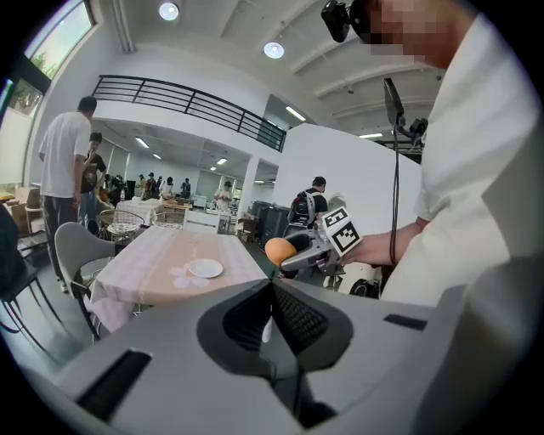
Give the pixel coordinates of a white round plate. Answer: x=206, y=268
